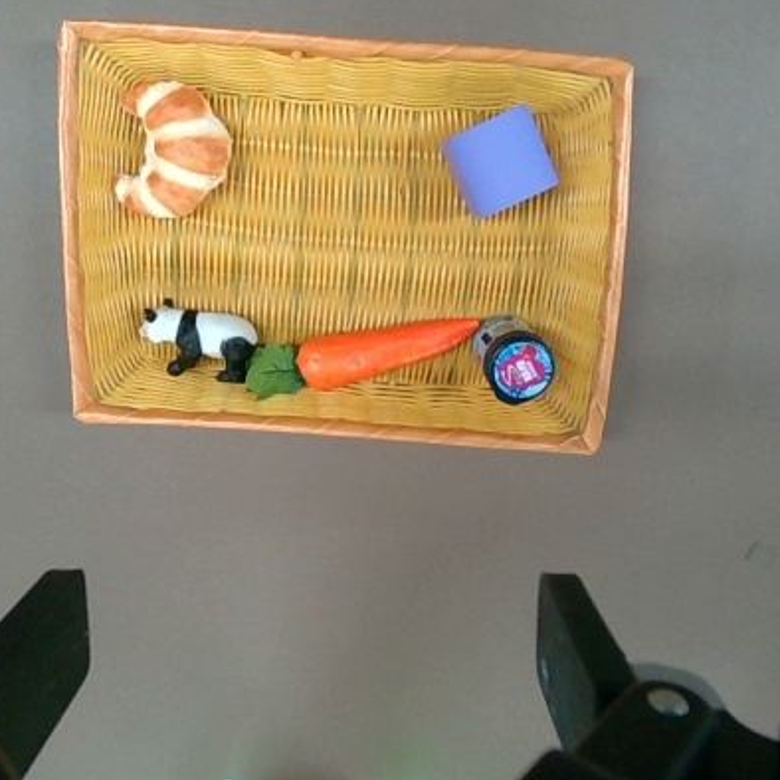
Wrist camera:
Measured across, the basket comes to 28 centimetres.
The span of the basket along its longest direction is 40 centimetres.
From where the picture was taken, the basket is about 60 centimetres away.
